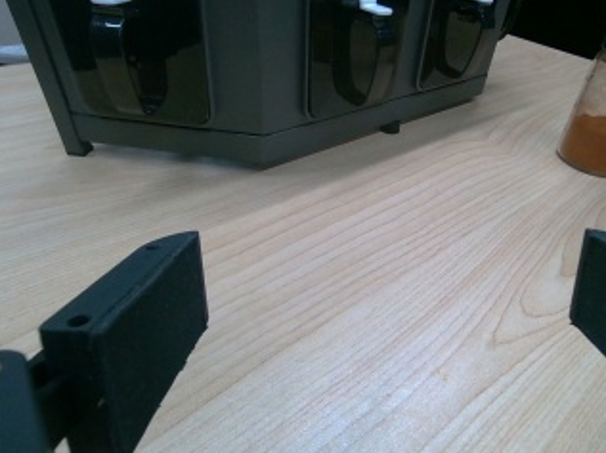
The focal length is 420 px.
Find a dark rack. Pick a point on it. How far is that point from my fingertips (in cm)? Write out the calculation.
Where the fingertips would meet: at (379, 252), depth ≈ 11.4 cm
Dark rack: at (253, 81), depth ≈ 21.1 cm
Ahead = object depth - fingertip depth = 21.1 - 11.4 = 9.7 cm
Right of the fingertips ≈ -5.6 cm
Down from the fingertips ≈ -8.0 cm
Distance = √(ahead² + right² + down²) = √(9.7² + (-5.6)² + (-8.0)²) = 13.8 cm
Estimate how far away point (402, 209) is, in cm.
23.3
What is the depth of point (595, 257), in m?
0.089
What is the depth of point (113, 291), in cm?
6.9
